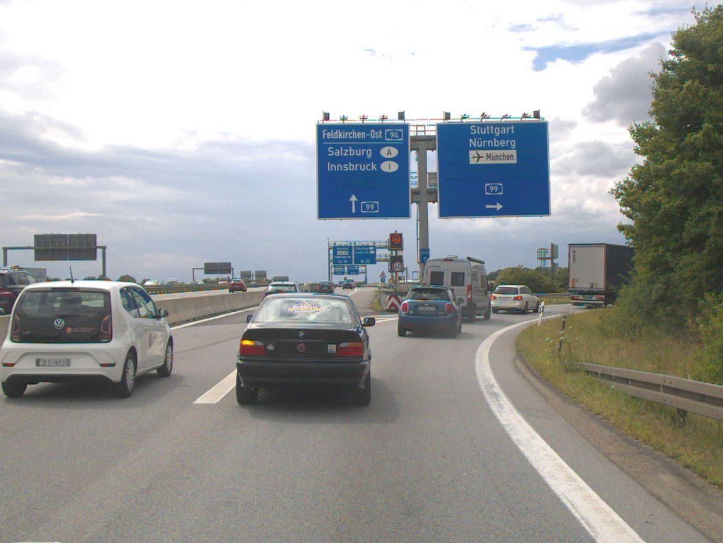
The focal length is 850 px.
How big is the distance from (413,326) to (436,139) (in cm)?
2978

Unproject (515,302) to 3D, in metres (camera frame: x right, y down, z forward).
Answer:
(8.10, 1.54, 44.35)

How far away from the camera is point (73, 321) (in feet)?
32.0

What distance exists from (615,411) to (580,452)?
2.28 meters

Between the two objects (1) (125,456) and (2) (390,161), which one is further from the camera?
(2) (390,161)

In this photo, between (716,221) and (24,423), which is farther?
(716,221)

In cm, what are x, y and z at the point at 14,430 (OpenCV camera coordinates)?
(-355, 154, 870)

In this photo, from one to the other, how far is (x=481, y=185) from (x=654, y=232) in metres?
28.2

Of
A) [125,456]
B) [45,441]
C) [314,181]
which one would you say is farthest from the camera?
[314,181]

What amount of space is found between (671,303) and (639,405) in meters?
14.9

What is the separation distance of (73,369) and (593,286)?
48.4 metres

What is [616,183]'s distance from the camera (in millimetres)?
24916

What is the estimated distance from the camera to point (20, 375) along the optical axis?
31.5ft

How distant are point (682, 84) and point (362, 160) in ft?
96.0

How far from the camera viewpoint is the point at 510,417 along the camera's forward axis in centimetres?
965

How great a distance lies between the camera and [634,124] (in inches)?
974

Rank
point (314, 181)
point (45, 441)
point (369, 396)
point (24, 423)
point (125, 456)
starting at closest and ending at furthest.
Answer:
point (125, 456)
point (45, 441)
point (24, 423)
point (369, 396)
point (314, 181)

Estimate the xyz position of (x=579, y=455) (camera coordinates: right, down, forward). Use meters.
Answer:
(1.97, 1.58, 7.58)

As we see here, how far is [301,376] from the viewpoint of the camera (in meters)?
9.62

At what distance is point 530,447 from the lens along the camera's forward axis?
7.93 meters

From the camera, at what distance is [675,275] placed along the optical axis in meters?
21.0

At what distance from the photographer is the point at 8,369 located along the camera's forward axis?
969cm

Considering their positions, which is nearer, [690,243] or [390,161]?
[690,243]
